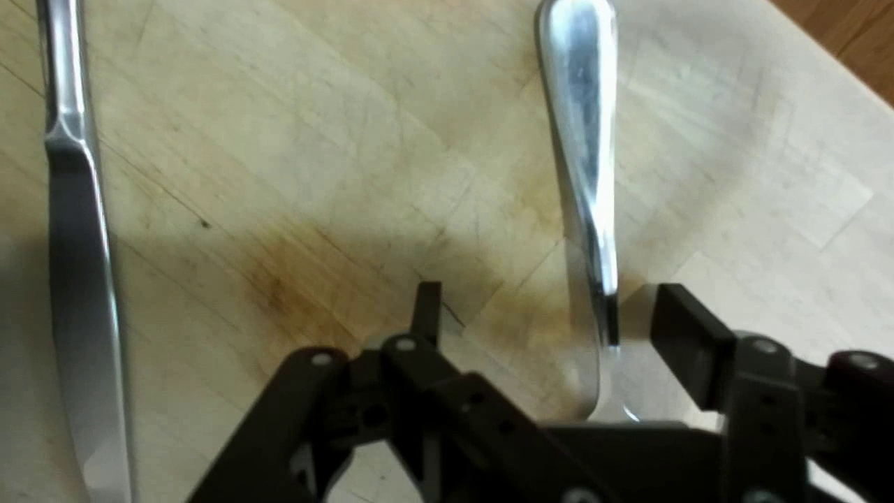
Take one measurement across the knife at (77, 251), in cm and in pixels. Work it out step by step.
True span ≈ 2.1 cm
Edges: (49, 255), (109, 248)
Span in pixels = √((109 − 49)² + (255 − 248)²) = 60 px
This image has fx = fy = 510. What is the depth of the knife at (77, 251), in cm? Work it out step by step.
Distance from the camera = focal length × true span / span in pixels = 510 × 2.1 / 60 = 17.9 cm
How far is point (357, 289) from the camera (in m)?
0.17
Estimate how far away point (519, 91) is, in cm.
15.7
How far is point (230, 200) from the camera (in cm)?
16.7
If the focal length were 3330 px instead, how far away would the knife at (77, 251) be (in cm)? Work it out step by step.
Distance from the camera = focal length × true span / span in pixels = 3330 × 2.1 / 60 = 116.5 cm
